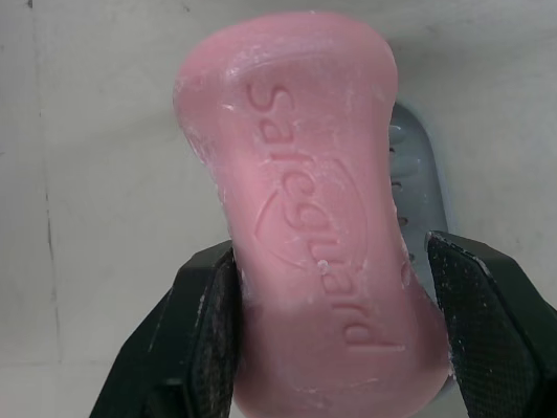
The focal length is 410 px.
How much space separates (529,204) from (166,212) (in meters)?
0.12

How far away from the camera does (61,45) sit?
0.16 m

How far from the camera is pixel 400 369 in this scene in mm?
77

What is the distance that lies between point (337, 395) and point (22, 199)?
0.439ft

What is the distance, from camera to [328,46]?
0.08 metres

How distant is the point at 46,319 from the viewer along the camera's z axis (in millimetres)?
143

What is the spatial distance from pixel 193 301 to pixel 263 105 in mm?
38

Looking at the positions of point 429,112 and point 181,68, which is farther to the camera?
point 429,112

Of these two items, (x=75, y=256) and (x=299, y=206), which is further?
(x=75, y=256)

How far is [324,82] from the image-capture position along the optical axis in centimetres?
7.8

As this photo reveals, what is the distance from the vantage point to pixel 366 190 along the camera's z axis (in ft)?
0.27

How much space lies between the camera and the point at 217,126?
0.08 metres

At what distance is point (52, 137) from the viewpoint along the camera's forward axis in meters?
0.15

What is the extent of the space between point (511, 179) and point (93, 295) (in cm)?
14.5

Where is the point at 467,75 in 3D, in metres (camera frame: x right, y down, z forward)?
(0.065, -0.046, 0.137)

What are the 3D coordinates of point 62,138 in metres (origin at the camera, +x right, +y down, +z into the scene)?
(-0.079, -0.026, 0.154)

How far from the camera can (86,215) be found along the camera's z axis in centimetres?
14.7

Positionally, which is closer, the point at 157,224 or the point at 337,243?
the point at 337,243

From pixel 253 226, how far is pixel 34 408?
11.3 cm

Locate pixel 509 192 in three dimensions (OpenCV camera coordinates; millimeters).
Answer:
(75, -5, 128)
